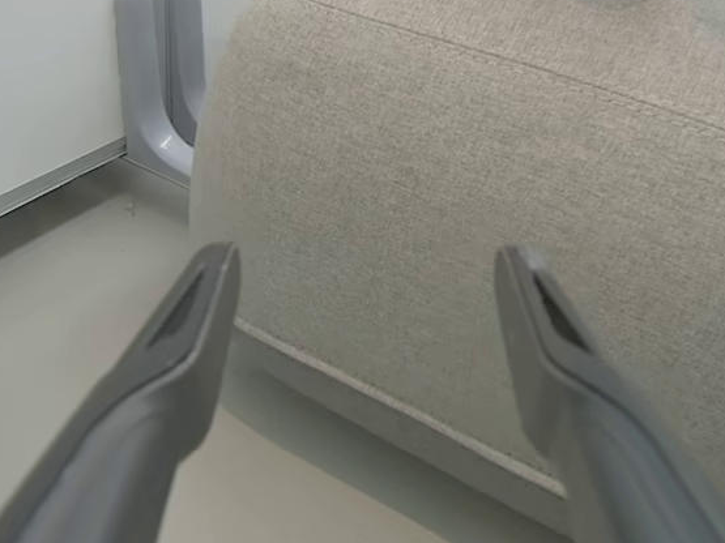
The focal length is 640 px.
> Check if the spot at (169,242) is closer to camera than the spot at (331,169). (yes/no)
no
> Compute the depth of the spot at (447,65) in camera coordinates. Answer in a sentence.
It's about 29.6 centimeters away.
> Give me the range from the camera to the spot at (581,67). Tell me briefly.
About 28.4 centimeters from the camera.
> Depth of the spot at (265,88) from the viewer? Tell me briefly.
About 33.4 centimeters.
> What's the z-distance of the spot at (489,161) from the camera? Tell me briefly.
About 29.1 centimeters from the camera.
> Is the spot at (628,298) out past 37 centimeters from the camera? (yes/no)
no
